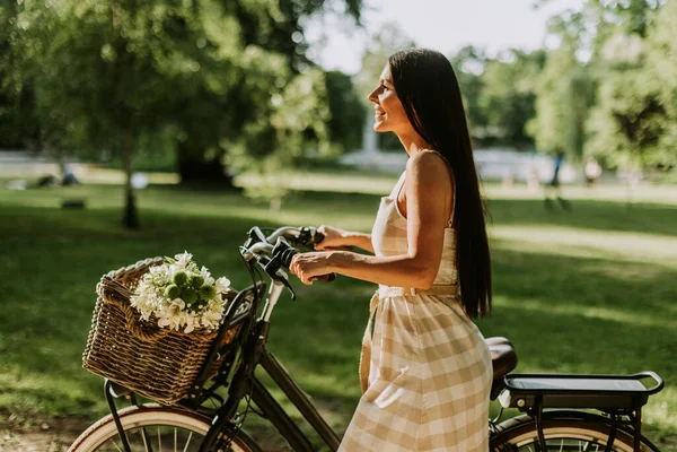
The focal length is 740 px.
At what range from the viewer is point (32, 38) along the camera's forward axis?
37.7 feet

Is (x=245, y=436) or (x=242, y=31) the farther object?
(x=242, y=31)

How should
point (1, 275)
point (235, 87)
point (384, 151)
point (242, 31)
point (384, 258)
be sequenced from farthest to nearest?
point (384, 151) → point (242, 31) → point (235, 87) → point (1, 275) → point (384, 258)

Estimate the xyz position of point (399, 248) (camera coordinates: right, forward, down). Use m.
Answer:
(0.18, 2.15, 0.06)

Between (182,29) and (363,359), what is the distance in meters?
12.9

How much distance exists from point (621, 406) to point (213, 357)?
125 centimetres

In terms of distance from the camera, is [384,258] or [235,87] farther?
[235,87]

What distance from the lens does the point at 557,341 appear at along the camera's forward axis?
7.01 metres

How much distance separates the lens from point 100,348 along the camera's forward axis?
2166 millimetres

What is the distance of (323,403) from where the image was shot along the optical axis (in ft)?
16.9

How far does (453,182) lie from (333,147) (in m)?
26.1

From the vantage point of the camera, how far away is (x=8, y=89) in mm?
12219

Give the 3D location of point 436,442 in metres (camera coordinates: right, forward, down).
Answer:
(0.28, 2.12, 0.62)

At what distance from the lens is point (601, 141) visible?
25.4m

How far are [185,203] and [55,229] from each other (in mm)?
8166

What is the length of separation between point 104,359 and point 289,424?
626mm

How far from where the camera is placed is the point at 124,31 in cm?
1329

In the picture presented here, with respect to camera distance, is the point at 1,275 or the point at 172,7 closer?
the point at 1,275

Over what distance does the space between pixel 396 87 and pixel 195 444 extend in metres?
1.52

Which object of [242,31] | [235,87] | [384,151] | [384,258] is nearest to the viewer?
[384,258]

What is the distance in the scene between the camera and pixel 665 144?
53.0 feet

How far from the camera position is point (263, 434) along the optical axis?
447 centimetres

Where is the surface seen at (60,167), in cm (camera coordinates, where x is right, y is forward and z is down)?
(-1004, 2689, -210)
